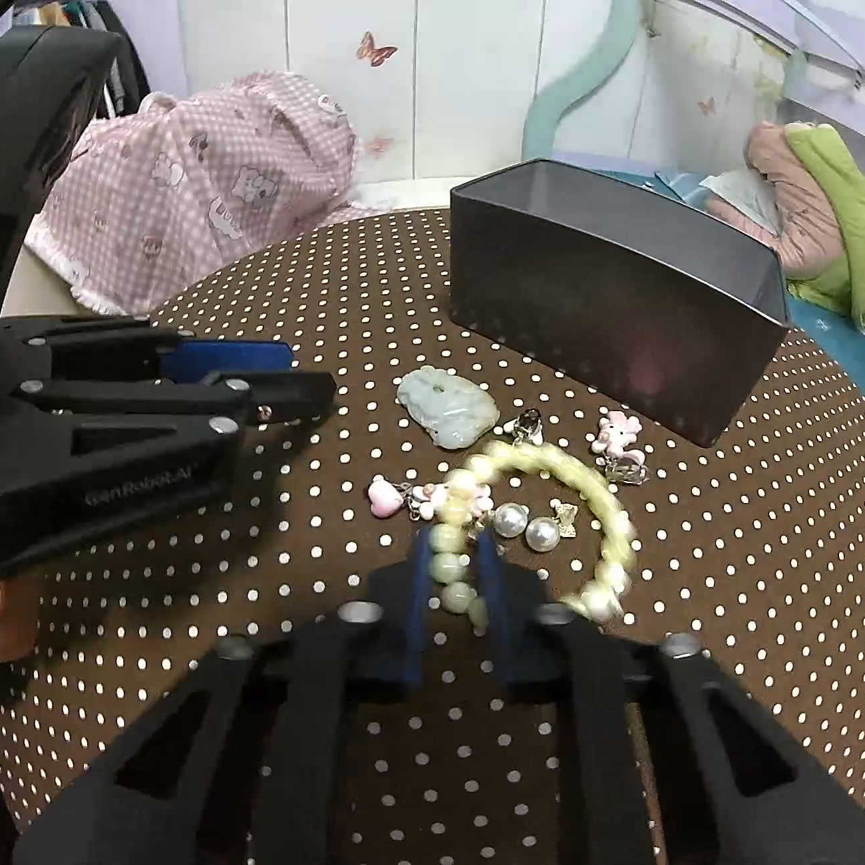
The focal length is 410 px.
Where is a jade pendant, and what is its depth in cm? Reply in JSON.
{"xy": [450, 408], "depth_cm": 15.9}
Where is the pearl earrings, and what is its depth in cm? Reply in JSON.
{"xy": [523, 525], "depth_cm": 13.1}
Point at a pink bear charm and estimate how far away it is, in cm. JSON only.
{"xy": [426, 494], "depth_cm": 13.5}
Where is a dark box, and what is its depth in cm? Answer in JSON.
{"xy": [613, 319], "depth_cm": 14.8}
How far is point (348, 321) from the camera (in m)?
0.203
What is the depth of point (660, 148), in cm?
114.6
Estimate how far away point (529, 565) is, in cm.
12.7
